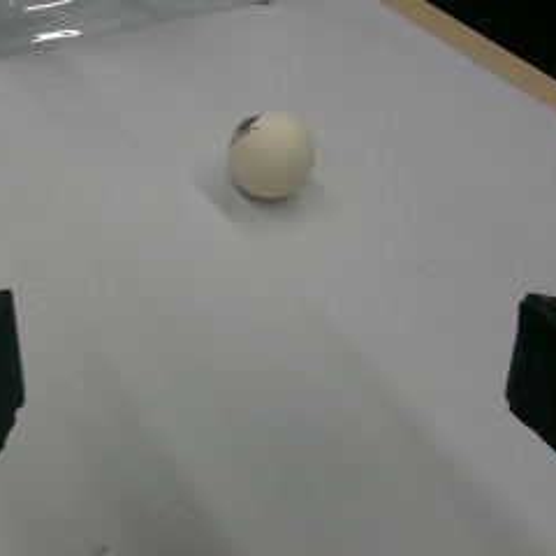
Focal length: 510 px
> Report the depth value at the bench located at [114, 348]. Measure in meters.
0.182 meters
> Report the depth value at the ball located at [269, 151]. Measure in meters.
0.216 meters
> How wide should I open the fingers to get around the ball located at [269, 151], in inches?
1.5 inches
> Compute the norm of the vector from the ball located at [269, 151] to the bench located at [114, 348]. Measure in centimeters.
10.5 centimeters
